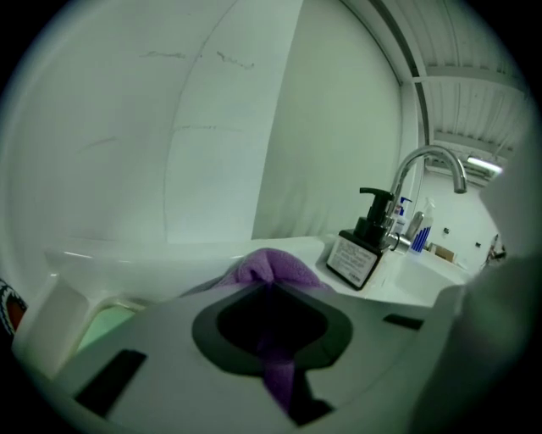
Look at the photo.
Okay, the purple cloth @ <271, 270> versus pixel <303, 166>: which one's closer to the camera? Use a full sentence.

Of the purple cloth @ <271, 270> and pixel <303, 166>, nearest the camera position is the purple cloth @ <271, 270>.

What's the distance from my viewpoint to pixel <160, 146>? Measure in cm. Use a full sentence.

Looking through the camera, pixel <160, 146> is about 8.2 cm away.

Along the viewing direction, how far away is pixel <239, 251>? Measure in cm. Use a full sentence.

Along the camera's viewing axis, pixel <239, 251> is 13.5 cm out.

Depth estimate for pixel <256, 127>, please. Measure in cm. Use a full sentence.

The range from the camera to pixel <256, 127> is 11.4 cm.

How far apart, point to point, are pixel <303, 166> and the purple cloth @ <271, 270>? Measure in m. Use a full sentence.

Between pixel <303, 166> and the purple cloth @ <271, 270>, the distance is 0.291 m.

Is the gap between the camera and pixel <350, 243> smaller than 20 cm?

Yes.

